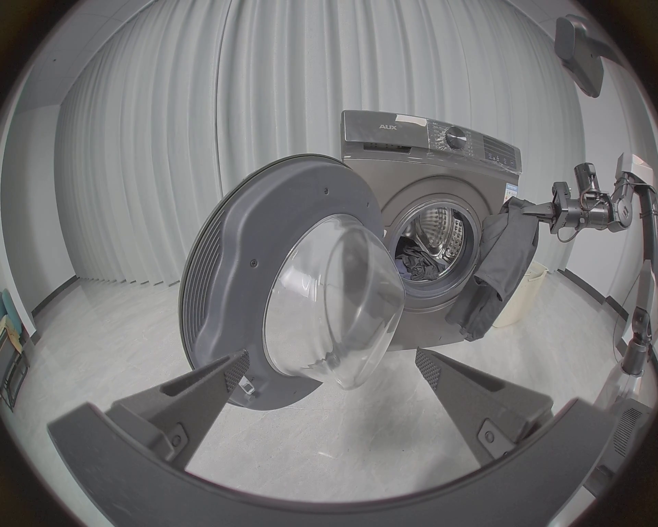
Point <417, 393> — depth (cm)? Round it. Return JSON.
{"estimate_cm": 52}

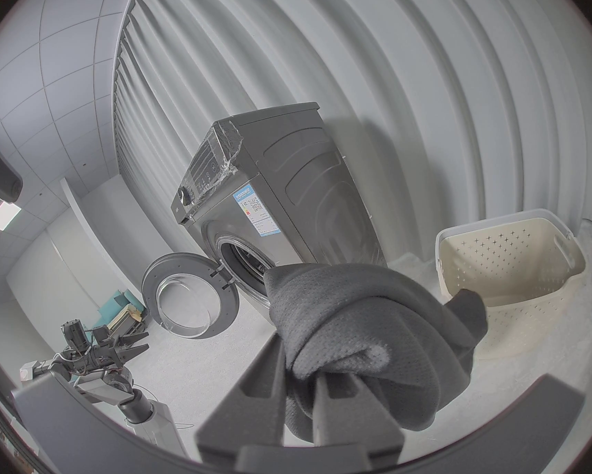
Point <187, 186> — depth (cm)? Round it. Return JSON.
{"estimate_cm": 44}

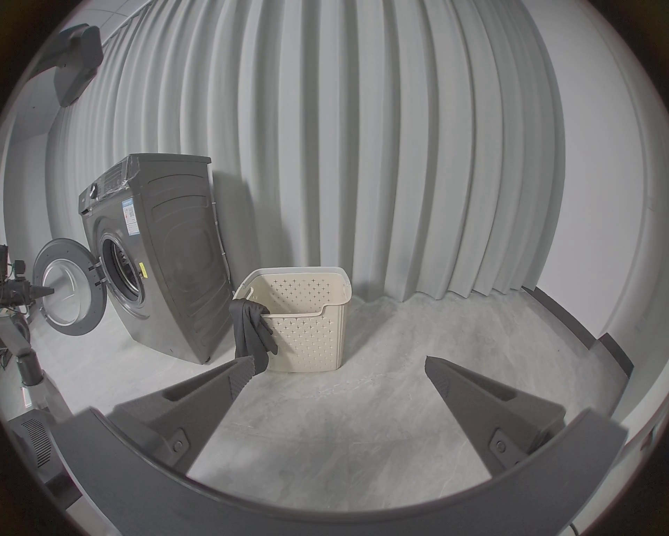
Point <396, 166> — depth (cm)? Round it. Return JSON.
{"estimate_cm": 80}

